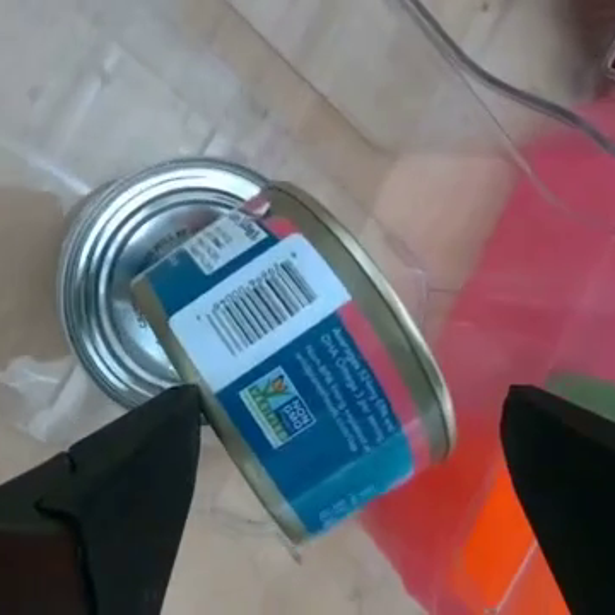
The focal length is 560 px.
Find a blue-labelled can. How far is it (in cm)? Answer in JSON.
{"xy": [296, 380], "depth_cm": 10.6}
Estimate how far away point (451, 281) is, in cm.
26.5
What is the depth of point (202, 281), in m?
0.110
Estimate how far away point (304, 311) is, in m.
0.105
